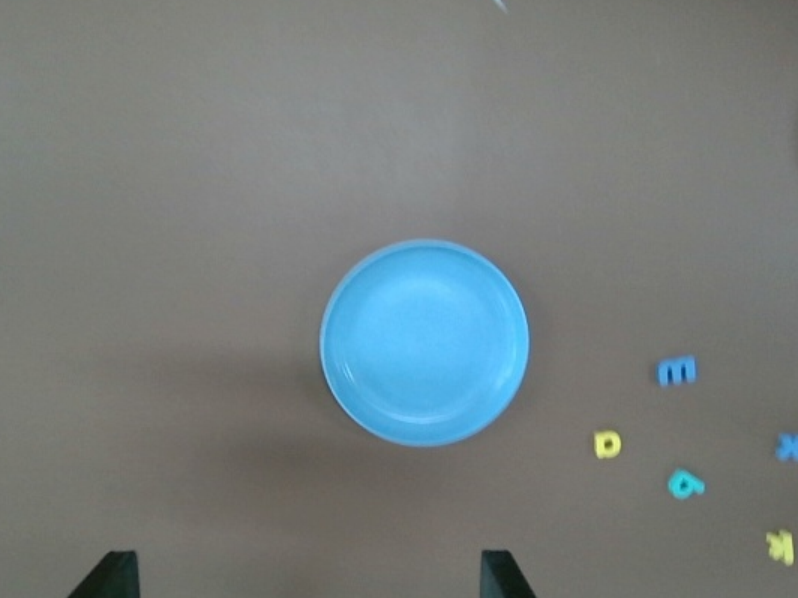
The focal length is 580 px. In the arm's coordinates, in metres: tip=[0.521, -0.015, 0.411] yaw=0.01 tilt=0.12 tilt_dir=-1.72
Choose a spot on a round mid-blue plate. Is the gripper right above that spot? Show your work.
Round mid-blue plate: at (425, 336)
Where the gripper would land: (345, 321)
Offset right in the picture: about 0.078 m
Offset up in the picture: about -0.017 m
Picture right, in the arm's axes = (cos(yaw), sin(yaw)) = (cos(0.01), sin(0.01)) = (1.000, 0.010)
Picture up, in the arm's axes = (-sin(yaw), cos(yaw)) = (-0.010, 1.000)
Move = offset right * picture right + offset up * picture up = 0.078 * (1.000, 0.010) + (-0.017) * (-0.010, 1.000) = (0.078, -0.016) m
New position = tip + move = (0.521, -0.015) + (0.078, -0.016) = (0.599, -0.031) m
Distance to move = sqrt(0.078^2 + (-0.016)^2) = 0.080 m
Lined up (within 0.02 m)? 0.080 >= 0.02, so no
